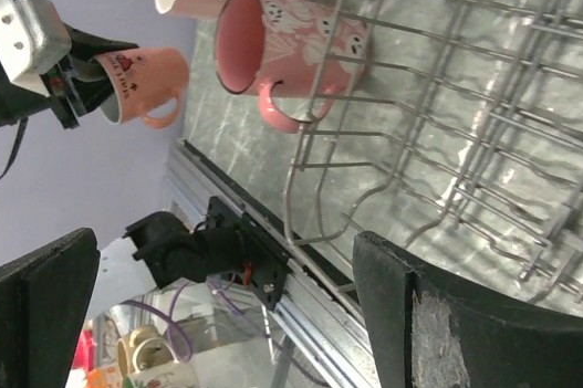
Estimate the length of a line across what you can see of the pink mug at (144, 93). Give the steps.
Actual span ≈ 7.8 cm
Edges: (139, 48), (149, 125)
Span in pixels = √((149 − 139)² + (125 − 48)²) = 78 px
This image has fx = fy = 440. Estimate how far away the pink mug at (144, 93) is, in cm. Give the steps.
Distance = focal length × actual span / span in pixels = 440 × 7.8 / 78 = 44.0 cm
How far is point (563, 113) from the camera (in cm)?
26.6
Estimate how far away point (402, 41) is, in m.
0.36
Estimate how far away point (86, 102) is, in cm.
41.6
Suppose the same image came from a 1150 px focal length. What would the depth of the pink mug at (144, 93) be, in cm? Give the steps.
Distance = focal length × actual span / span in pixels = 1150 × 7.8 / 78 = 115.0 cm
